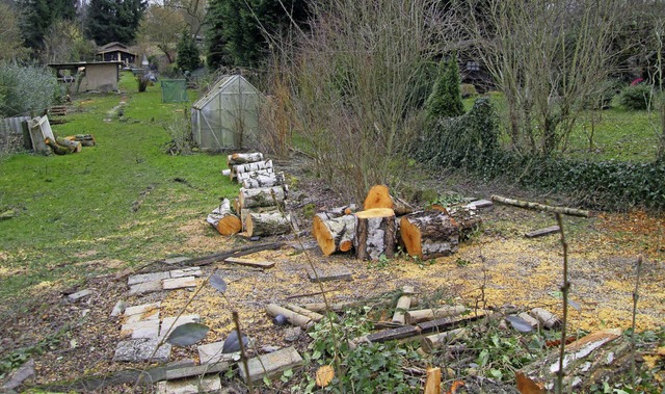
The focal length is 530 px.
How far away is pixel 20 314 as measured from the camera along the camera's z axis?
17.1 feet

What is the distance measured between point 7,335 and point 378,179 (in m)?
5.41

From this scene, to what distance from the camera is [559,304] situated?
15.4 feet

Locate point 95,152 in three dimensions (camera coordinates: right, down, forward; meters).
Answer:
(-7.84, -1.48, 17.44)

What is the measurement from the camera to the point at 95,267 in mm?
6840

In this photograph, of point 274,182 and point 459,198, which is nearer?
point 459,198

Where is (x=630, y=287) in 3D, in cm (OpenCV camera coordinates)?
(299, 91, 530)

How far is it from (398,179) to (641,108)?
37.3 feet

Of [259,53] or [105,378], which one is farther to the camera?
[259,53]

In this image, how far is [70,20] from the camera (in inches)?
1785

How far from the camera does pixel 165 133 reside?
2045 centimetres

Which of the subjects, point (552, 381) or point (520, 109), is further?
point (520, 109)

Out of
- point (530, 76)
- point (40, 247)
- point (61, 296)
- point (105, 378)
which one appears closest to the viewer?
point (105, 378)

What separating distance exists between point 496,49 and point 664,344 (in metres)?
7.55

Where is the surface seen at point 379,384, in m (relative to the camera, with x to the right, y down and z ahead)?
(0.30, 1.20, 3.38)

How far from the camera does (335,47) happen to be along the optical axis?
1018cm

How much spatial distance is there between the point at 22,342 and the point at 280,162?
949 centimetres

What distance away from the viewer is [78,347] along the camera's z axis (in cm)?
445

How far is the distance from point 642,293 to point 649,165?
3.52 meters

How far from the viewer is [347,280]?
5773 millimetres

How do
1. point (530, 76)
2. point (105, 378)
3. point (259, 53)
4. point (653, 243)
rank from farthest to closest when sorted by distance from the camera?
1. point (259, 53)
2. point (530, 76)
3. point (653, 243)
4. point (105, 378)

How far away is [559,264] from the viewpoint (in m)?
6.03

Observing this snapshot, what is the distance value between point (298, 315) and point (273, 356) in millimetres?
638
